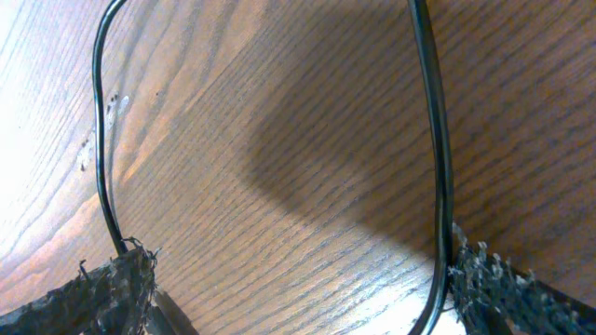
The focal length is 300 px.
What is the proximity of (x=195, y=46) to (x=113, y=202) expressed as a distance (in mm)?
122

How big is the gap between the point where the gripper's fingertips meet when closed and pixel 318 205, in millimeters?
35

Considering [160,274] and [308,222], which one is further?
[160,274]

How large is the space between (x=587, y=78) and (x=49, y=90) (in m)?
0.330

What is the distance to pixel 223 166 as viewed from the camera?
149 millimetres

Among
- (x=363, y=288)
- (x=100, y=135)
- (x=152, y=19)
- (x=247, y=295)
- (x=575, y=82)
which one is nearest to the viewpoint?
(x=575, y=82)

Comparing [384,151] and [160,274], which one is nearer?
[384,151]

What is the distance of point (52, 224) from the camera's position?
25.4cm

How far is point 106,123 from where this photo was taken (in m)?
0.204

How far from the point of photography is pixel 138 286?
0.283 ft

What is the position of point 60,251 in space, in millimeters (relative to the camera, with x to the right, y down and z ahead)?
(-193, 71, 247)

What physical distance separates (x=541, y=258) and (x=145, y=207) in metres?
0.189

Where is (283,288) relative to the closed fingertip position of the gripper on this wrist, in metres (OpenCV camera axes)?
(-0.005, 0.020, 0.038)

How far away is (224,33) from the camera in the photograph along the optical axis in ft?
0.478

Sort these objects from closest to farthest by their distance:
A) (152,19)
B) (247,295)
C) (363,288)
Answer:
(363,288), (247,295), (152,19)

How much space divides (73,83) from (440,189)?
0.261 meters

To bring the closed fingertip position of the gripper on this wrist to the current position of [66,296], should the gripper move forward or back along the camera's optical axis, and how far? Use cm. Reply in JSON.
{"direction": "back", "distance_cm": 3.2}

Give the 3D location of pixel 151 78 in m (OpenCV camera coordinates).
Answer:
(-0.085, -0.051, 0.177)

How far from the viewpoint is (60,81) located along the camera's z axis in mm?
238

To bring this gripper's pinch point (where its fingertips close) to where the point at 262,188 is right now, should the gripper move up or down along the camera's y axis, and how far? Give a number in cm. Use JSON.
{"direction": "up", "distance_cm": 2.5}

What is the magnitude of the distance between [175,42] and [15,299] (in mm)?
328

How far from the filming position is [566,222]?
83 millimetres

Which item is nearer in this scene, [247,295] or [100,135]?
[247,295]

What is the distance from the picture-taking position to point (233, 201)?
14.7 cm

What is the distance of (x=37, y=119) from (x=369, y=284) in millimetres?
307

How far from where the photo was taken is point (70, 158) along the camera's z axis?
234mm

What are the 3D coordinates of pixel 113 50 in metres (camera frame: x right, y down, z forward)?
(-0.120, -0.076, 0.197)
